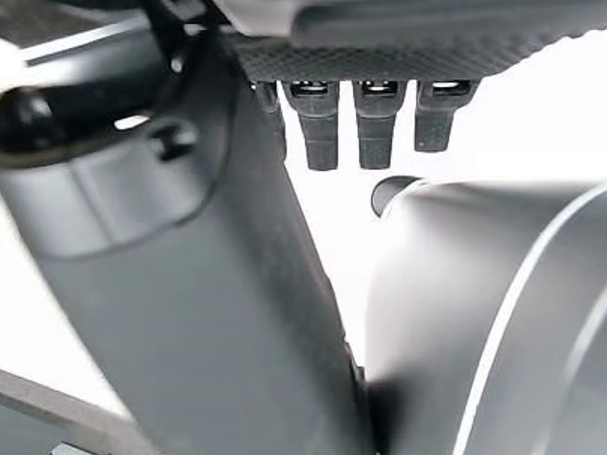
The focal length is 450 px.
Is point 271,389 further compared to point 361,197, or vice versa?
point 361,197

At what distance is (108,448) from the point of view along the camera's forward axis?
0.615m

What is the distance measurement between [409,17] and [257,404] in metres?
0.078

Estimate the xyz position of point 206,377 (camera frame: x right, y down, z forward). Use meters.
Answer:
(-0.019, 0.029, 0.089)

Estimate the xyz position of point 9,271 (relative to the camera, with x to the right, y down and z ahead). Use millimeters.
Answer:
(-407, 59, 660)

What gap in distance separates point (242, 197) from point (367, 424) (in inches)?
2.88

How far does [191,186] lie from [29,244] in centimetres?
2.3

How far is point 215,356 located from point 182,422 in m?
0.019

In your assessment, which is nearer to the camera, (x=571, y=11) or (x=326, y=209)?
(x=571, y=11)

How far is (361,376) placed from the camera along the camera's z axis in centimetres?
10.7

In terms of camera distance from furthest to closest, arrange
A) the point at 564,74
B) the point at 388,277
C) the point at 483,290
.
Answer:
the point at 564,74, the point at 388,277, the point at 483,290

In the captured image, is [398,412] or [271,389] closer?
[398,412]

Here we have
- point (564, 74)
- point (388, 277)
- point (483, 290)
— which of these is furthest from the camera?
point (564, 74)

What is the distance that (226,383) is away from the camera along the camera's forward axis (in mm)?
91

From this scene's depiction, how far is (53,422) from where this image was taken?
0.636 meters

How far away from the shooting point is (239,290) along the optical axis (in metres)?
0.081

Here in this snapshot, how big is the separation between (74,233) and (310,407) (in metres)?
0.063

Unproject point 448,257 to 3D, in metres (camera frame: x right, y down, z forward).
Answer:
(0.022, 0.004, 0.067)

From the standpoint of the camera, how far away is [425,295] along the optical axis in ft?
0.228

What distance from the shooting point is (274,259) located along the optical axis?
0.083 m

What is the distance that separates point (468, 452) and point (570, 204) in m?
0.032

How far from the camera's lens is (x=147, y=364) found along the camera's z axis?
0.086 meters

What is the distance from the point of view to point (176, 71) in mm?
60
